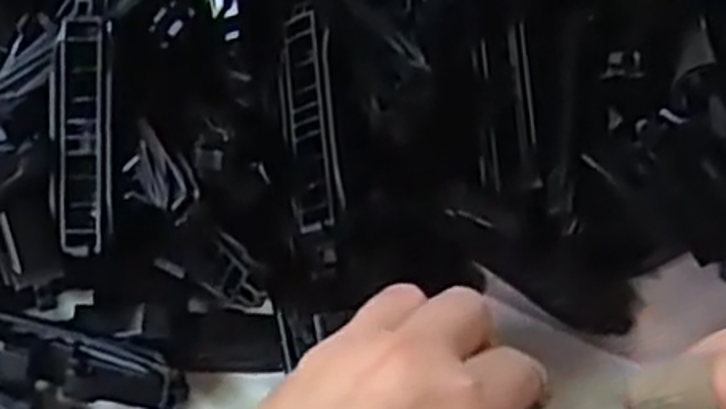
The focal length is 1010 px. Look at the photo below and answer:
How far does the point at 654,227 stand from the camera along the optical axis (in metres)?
0.353

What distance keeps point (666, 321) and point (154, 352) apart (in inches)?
6.92

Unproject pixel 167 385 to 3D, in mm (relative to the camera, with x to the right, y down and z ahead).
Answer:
(-59, 55, 300)

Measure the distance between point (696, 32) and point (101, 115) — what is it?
203mm

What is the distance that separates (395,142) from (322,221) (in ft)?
0.131

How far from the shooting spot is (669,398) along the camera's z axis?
0.286 m

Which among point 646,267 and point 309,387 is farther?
point 646,267

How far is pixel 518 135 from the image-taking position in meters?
0.346

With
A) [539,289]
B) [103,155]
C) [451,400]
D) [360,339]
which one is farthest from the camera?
[539,289]

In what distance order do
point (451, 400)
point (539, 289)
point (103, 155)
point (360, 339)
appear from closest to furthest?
point (451, 400) < point (360, 339) < point (103, 155) < point (539, 289)

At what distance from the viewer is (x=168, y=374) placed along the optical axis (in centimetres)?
29.9

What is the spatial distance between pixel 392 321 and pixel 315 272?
45 mm

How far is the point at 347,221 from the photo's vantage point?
12.19 inches

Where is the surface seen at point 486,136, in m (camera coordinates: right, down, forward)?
(0.041, -0.023, 0.342)

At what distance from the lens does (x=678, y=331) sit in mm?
354

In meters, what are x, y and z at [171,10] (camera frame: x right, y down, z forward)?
(-0.062, -0.063, 0.325)

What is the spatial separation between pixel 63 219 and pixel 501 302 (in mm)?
153

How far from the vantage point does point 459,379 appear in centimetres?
25.1

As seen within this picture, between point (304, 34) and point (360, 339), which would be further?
point (304, 34)

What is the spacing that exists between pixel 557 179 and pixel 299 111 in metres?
0.092

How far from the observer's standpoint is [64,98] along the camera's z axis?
308mm

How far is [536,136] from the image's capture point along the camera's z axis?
0.348 metres

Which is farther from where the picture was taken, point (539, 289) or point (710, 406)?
point (539, 289)
